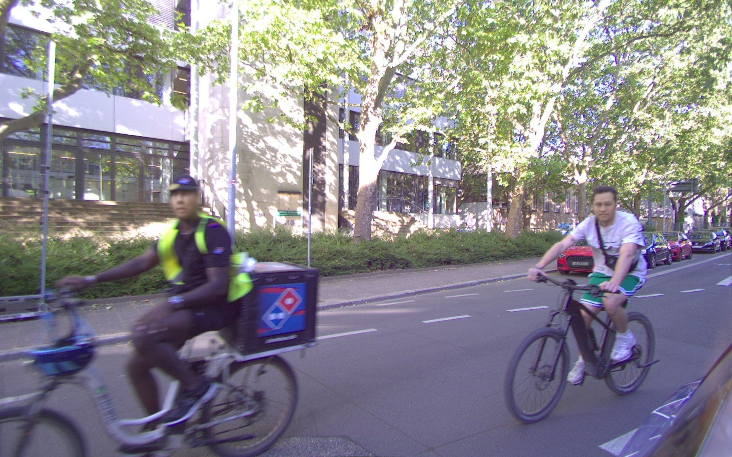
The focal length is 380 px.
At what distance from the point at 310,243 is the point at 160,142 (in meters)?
15.0

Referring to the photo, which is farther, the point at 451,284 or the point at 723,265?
the point at 723,265

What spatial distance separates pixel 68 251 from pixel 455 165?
3105 centimetres

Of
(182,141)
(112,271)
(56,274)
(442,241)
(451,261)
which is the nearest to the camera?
(112,271)

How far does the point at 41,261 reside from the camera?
658 centimetres

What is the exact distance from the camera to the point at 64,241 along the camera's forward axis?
24.3ft

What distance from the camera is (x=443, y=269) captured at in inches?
488

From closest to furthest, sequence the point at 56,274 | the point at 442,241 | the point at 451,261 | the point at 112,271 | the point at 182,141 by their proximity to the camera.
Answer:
the point at 112,271 < the point at 56,274 < the point at 451,261 < the point at 442,241 < the point at 182,141

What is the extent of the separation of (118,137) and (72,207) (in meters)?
10.4

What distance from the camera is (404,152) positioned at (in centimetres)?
2996

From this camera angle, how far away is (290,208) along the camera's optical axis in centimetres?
1811

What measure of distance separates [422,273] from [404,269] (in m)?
0.57

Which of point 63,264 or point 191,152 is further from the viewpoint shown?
point 191,152

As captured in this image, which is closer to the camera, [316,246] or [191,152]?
[316,246]

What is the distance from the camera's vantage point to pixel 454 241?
14.9m

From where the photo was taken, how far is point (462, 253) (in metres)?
13.9

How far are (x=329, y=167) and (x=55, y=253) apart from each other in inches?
538

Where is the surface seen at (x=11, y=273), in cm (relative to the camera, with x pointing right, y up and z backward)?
(-551, -75, -596)

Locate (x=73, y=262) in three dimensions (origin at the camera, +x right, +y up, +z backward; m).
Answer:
(-5.15, -0.66, -6.78)

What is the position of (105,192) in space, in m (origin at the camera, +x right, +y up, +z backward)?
(-13.66, 1.65, -20.20)

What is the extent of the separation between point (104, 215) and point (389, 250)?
32.9 feet

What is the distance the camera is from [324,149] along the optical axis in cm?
1934

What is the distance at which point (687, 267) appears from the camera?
14.4 m
